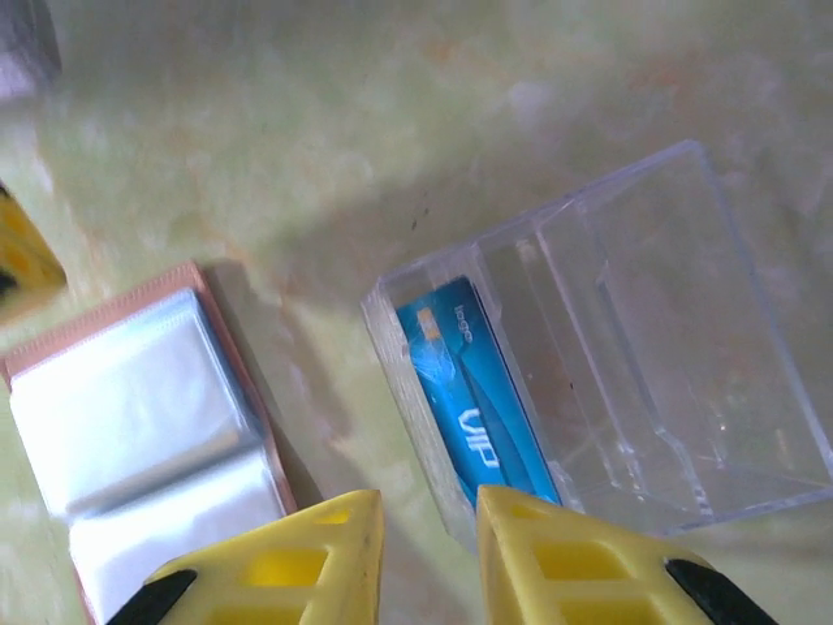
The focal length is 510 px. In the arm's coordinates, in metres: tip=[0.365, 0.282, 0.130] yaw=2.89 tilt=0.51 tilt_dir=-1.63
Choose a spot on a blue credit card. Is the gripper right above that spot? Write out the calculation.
Blue credit card: pixel (477, 410)
Spot straight below the gripper: (455, 431)
Gap right in the picture ≈ 0.008 m
Gap up in the picture ≈ 0.008 m
Picture right, in the arm's axes = (cos(yaw), sin(yaw)) = (cos(2.89), sin(2.89)) = (-0.969, 0.249)
Picture up, in the arm's axes = (-sin(yaw), cos(yaw)) = (-0.249, -0.969)
Move = gap right × picture right + gap up × picture up = 0.008 × (-0.969, 0.249) + 0.008 × (-0.249, -0.969) = (-0.010, -0.006) m
New position = tip + move = (0.365, 0.282) + (-0.010, -0.006) = (0.355, 0.276) m
Distance to move = √((-0.010)² + (-0.006)²) = 0.012 m
Lined up (within 0.02 m)? 0.012 < 0.02, so yes
